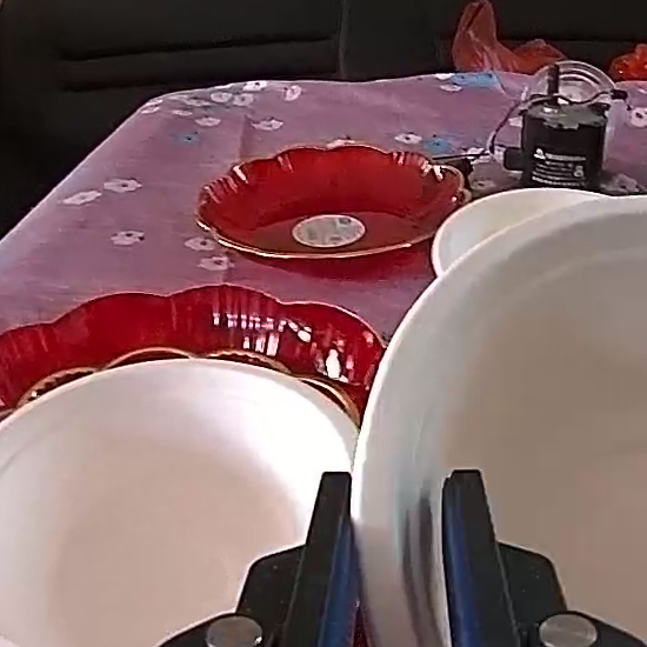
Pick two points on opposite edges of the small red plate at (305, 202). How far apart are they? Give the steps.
True span ≈ 16.1 cm
Edges: (196, 209), (465, 195)
Span in the image = √((465 - 196)² + (209 - 195)²) = 269 px
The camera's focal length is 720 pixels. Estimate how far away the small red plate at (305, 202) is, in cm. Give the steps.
Distance from the camera = focal length · true span / span in the image = 720 · 16.1 / 269 = 43.1 cm
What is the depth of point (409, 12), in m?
1.409
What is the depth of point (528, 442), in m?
0.153
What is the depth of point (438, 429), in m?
0.129
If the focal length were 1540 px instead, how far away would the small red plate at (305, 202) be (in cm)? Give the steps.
Distance from the camera = focal length · true span / span in the image = 1540 · 16.1 / 269 = 92.2 cm
